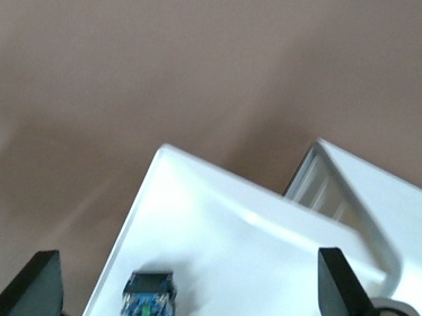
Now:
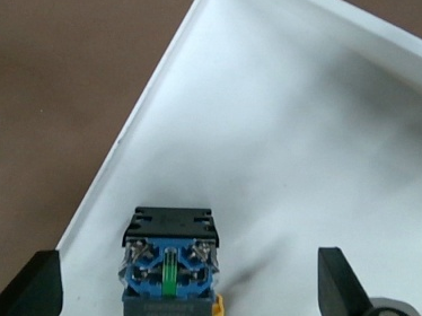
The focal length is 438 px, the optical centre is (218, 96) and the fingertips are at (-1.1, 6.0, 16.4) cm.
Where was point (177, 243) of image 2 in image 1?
[149, 295]
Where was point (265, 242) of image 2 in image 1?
[206, 289]
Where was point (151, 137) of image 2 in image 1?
[136, 235]
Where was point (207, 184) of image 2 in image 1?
[170, 258]
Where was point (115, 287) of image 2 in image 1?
out of view
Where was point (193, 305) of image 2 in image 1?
out of view
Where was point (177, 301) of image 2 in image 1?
out of view
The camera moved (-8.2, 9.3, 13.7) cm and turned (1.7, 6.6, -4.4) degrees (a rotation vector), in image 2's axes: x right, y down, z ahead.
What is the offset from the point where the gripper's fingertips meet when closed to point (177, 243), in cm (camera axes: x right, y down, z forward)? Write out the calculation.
Match in image 1: (149, 295)
Lens distortion: small
Corrected for the turn = (149, 295) rotated by (-1.7, -6.6, 4.4) degrees = (78, 309)
Shift in x = 78 - 177 = -99 px
Pixels from centre = 78 - 218 = -140 px
Depth = (focal length × move right - pixels from centre × move ahead) / shift = (438 × (-8.2) - (-140) × 13.7) / (-99) = (-3591.6 - (-1918)) / (-99) = -1673.6 / (-99) = 16.9 cm
Right of the camera = (x - centre x) × depth / focal length = (177 - 218) × 16.9 / 438 = -1.6 cm
Down from the camera = (y - centre y) × depth / focal length = (243 - 96) × 16.9 / 438 = 5.7 cm
Offset = (right, down, depth) - fingertips = (-1.6, 5.7, 16.9) - (-1.1, 6.0, 16.4) = (-0.5, -0.3, 0.5) cm
Between the fingers? maybe
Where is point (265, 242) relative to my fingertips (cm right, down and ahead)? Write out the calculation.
Match in image 1: (206, 289)
Lens distortion: small
Corrected for the turn = (206, 289) rotated by (-1.7, -6.6, 4.4) degrees = (139, 304)
Shift in x = 139 - 265 = -126 px
Pixels from centre = 139 - 218 = -79 px
Depth = (focal length × move right - pixels from centre × move ahead) / shift = (438 × (-8.2) - (-79) × 13.7) / (-126) = (-3591.6 - (-1082.3)) / (-126) = -2509.3 / (-126) = 19.9 cm
Right of the camera = (x - centre x) × depth / focal length = (265 - 218) × 19.9 / 438 = 2.1 cm
Down from the camera = (y - centre y) × depth / focal length = (242 - 96) × 19.9 / 438 = 6.6 cm
Offset = (right, down, depth) - fingertips = (2.1, 6.6, 19.9) - (-1.1, 6.0, 16.4) = (3.2, 0.6, 3.5) cm
Between the fingers? no
